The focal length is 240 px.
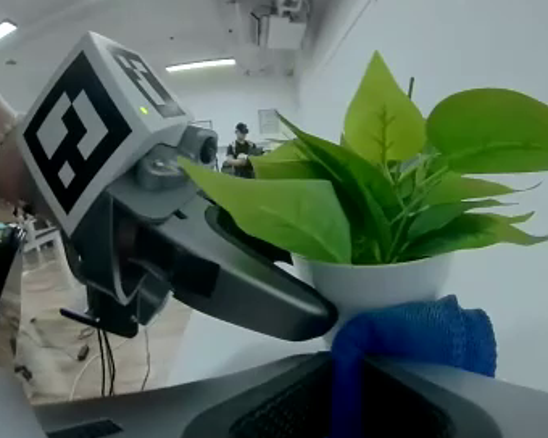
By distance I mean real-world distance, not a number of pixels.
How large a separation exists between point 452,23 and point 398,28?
0.56 metres

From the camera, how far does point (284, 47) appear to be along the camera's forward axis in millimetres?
3863

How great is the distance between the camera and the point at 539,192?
1.634 feet

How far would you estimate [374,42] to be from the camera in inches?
61.85

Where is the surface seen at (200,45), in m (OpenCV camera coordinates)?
(-1.702, -3.506, 4.672)

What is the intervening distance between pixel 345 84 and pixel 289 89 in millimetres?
4004

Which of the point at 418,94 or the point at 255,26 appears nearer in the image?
the point at 418,94

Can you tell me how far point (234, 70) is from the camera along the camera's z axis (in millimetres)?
5674

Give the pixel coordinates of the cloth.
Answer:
(416, 338)

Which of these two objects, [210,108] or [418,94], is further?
[210,108]

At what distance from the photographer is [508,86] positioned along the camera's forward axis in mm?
553

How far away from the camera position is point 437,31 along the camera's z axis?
2.851 feet

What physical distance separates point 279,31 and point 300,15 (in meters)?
0.42

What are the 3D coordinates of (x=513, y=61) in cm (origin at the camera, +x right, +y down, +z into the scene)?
(78.3, -59.3, 50.4)

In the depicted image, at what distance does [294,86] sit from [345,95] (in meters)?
4.04

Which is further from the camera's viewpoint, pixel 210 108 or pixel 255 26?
pixel 210 108

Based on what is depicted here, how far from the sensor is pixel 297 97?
590.5cm

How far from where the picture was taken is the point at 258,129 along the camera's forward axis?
611.0 cm
